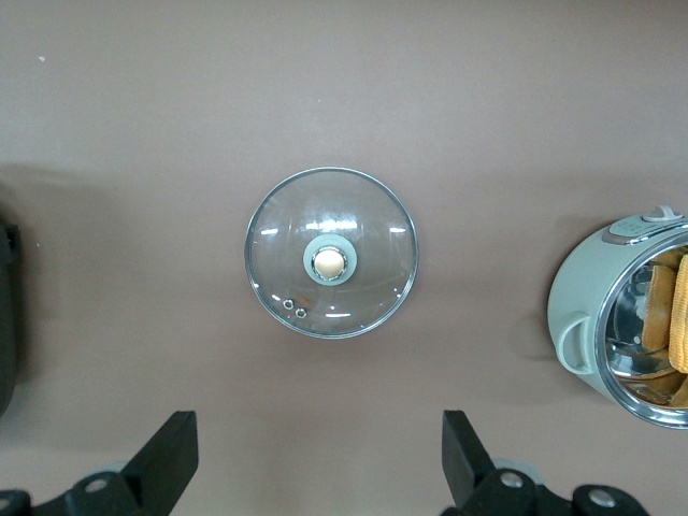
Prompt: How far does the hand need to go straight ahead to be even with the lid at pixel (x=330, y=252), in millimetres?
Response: 367 mm along the approach axis.

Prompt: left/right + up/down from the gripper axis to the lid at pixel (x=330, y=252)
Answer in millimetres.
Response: It's 12 mm left and 44 mm up in the gripper's frame.

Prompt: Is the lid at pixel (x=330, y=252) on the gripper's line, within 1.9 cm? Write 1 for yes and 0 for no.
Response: 0

